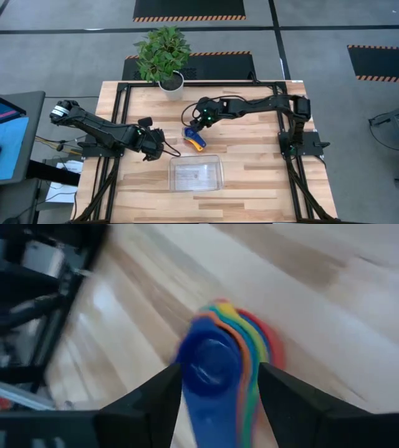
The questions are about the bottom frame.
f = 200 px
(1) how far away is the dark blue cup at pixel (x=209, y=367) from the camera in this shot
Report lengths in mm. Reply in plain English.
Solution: Roughly 155 millimeters from the viewpoint.
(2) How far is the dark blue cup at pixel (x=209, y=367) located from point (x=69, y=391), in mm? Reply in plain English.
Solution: I'd say 412 millimeters.
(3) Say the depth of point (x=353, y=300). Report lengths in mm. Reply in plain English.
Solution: About 160 millimeters.
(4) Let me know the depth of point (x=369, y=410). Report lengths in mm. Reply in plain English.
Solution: Depth: 151 millimeters.
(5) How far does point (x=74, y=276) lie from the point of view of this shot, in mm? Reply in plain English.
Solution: Its depth is about 404 millimeters.
